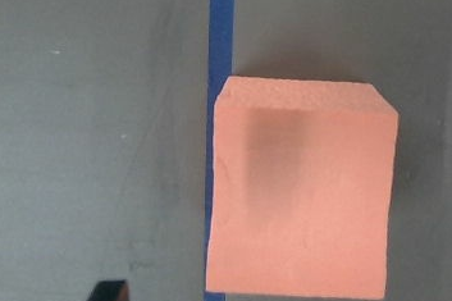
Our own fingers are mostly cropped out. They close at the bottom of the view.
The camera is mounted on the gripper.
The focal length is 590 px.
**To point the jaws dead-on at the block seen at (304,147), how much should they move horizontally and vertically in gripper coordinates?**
The gripper should go 0.1 cm right and 3.2 cm up.

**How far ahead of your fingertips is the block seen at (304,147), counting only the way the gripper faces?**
Estimated 3.4 cm.

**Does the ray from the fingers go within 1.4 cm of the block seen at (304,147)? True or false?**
False

